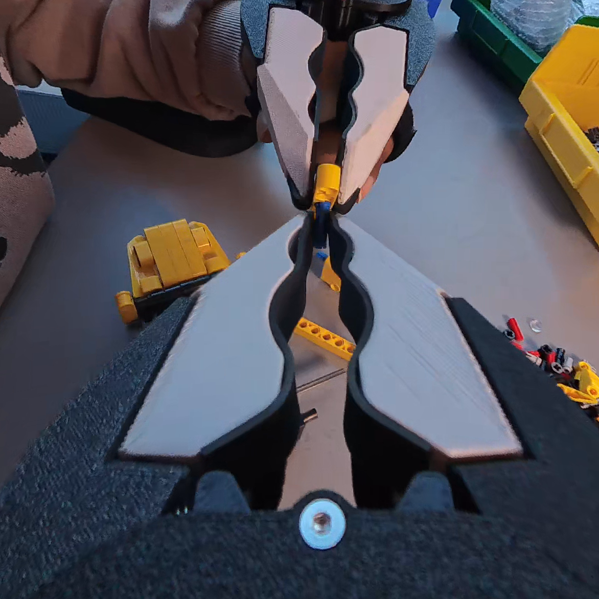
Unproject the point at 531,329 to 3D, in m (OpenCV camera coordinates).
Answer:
(0.162, 0.018, 0.277)

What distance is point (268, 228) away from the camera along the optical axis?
30.0cm

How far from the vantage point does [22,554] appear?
5.8 centimetres

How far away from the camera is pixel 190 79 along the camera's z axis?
0.931ft

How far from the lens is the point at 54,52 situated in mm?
285

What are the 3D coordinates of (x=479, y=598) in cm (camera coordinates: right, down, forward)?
(2.0, 3.2, 4.8)

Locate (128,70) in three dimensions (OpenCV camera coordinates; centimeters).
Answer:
(-12.3, -17.0, 29.3)

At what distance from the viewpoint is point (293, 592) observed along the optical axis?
5.0 cm

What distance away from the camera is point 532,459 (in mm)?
64

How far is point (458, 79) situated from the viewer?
1.518 ft

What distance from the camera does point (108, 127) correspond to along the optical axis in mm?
340

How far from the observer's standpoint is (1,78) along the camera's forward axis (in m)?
0.23

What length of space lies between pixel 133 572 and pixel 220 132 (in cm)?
32.7
